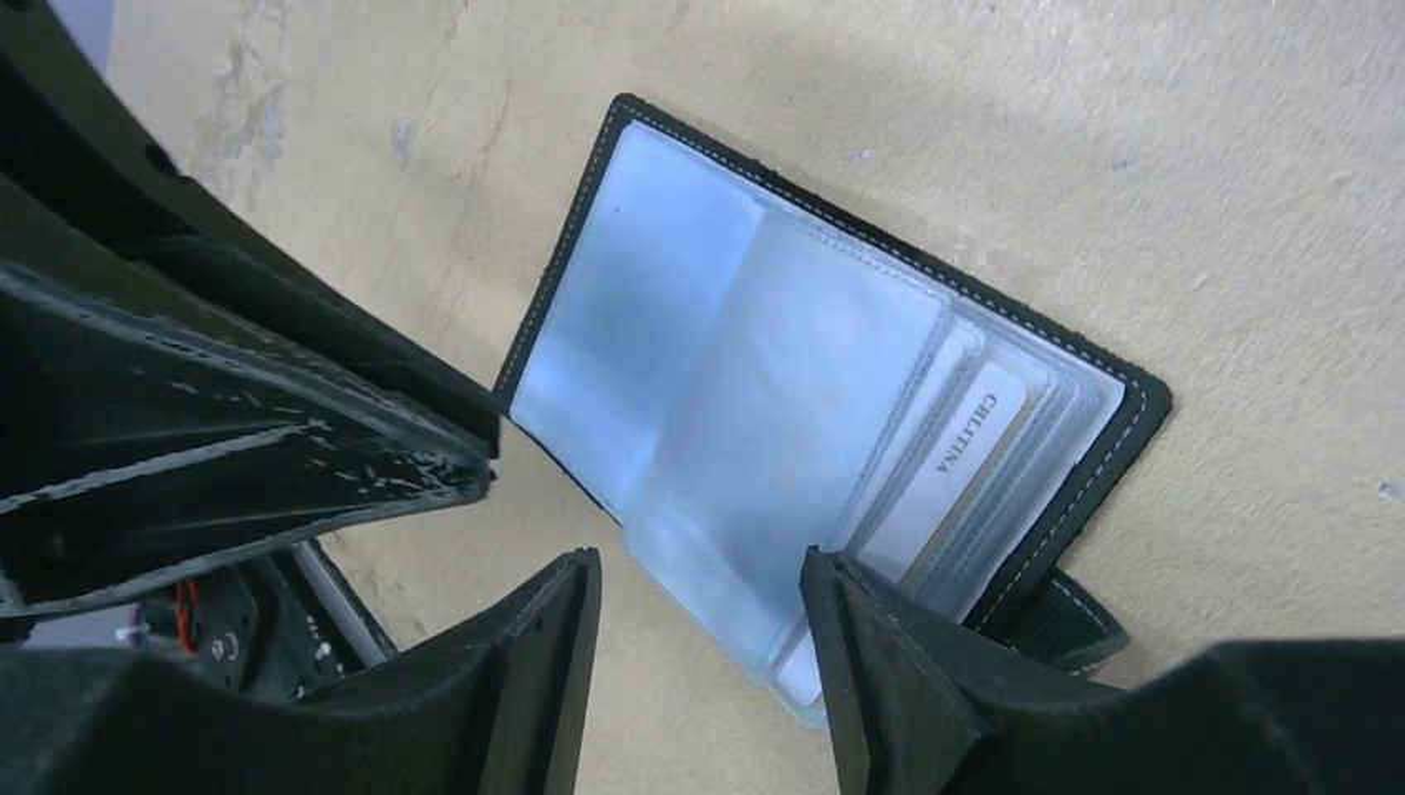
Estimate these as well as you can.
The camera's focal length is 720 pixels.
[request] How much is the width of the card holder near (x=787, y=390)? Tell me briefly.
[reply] The estimated width of the card holder near (x=787, y=390) is 10.1 centimetres.
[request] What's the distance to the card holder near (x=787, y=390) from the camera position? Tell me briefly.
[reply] The card holder near (x=787, y=390) is at a depth of 16.2 centimetres.
